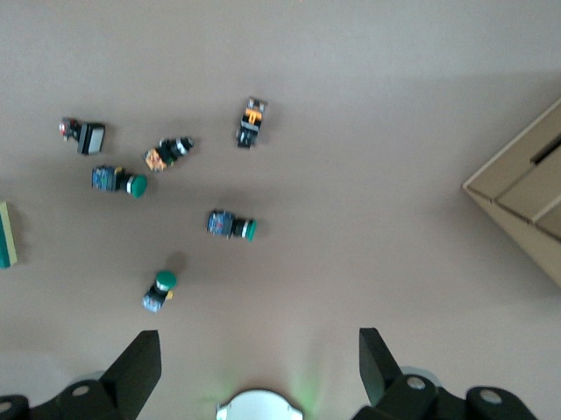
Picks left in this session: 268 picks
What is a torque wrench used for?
It tightens a bolt or nut to a chosen amount of turning force.
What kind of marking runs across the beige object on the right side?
Straight lines
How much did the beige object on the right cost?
The photo can't tell me what it cost.
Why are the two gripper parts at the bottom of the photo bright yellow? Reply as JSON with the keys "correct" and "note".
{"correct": false, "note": "The gripper parts at the bottom are black, not bright yellow."}
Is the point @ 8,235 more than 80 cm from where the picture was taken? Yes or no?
no
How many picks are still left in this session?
268 picks
